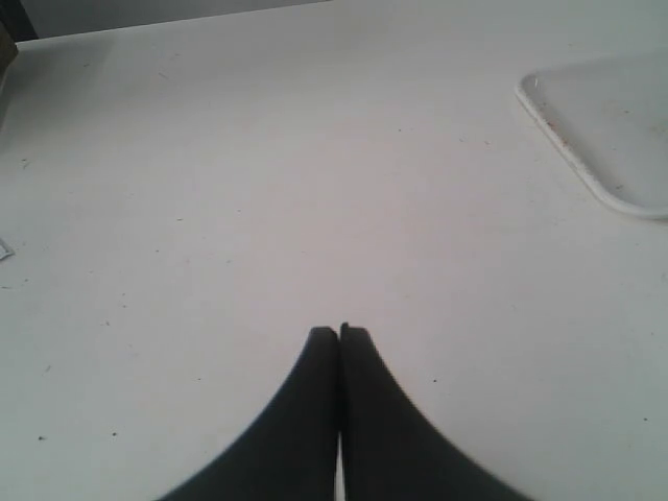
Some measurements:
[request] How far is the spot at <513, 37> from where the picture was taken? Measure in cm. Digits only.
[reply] 52.9
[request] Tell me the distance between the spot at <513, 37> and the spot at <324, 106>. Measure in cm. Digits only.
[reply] 22.1
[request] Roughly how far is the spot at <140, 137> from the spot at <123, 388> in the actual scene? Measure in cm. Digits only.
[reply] 25.6
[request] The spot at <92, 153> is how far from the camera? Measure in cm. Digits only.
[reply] 43.8
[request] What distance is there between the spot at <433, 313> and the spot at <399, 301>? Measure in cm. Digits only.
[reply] 2.0
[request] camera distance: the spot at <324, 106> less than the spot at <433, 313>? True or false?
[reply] False
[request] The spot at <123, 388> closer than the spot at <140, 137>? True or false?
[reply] True
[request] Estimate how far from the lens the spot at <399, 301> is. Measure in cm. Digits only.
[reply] 28.7
